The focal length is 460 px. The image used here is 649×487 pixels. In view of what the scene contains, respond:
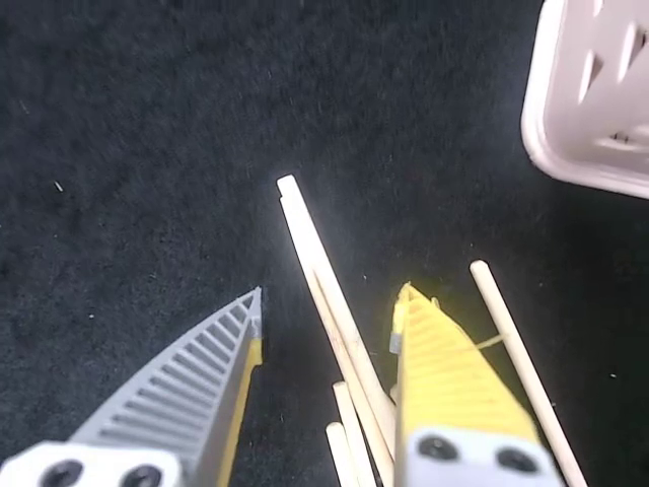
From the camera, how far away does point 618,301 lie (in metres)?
0.162

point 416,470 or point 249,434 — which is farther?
point 249,434

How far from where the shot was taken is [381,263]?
0.160 metres

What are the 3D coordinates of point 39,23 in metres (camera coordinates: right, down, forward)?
(-0.094, -0.073, 0.158)

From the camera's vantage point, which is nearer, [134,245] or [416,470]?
[416,470]

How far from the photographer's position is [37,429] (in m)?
0.153

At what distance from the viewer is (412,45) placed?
0.163 m

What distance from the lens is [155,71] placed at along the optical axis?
15.9 cm

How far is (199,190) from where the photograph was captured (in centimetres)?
15.8

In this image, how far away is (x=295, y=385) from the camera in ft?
0.515

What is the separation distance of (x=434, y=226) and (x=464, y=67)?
0.188 ft

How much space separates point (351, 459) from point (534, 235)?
9.9cm

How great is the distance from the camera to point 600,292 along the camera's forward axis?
16.2 centimetres

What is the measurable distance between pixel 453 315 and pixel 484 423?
0.270ft

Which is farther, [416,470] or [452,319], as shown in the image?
[452,319]

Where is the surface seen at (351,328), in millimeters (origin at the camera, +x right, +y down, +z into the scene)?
(13, 31, 154)

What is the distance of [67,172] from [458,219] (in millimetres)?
135

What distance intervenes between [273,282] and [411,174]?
0.061 meters

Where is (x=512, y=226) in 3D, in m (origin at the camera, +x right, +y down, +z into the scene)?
(0.070, -0.004, 0.162)

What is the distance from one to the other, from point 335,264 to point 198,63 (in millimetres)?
84

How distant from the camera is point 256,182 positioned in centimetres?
15.9
